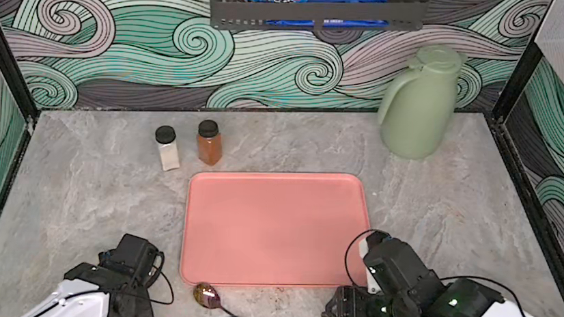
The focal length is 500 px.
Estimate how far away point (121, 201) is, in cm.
107.1
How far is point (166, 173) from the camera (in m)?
1.11
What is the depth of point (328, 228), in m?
1.02
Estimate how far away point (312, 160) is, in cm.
114.4
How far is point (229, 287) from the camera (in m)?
0.94
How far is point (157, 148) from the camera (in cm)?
107.5
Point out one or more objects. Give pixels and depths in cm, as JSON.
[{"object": "orange spice jar", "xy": [209, 139], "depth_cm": 107.7}, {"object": "white spice jar", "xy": [165, 134], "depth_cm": 105.9}]
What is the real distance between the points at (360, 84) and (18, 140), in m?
0.86
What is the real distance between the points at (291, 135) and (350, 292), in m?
0.52
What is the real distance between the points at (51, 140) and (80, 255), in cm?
33.3
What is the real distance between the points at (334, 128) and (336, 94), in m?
0.10
